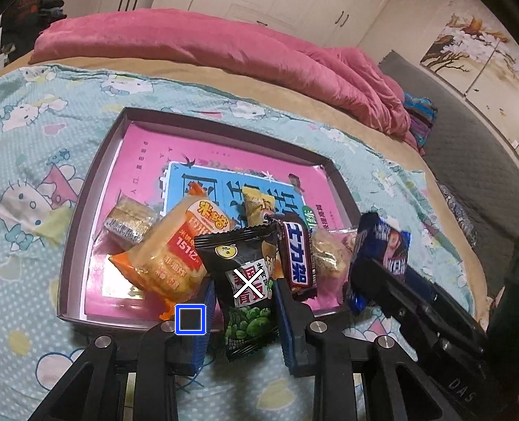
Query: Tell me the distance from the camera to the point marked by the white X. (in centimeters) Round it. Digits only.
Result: 11
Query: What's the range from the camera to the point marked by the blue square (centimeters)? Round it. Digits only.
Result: 8
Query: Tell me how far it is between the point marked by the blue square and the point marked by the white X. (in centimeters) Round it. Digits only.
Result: 4
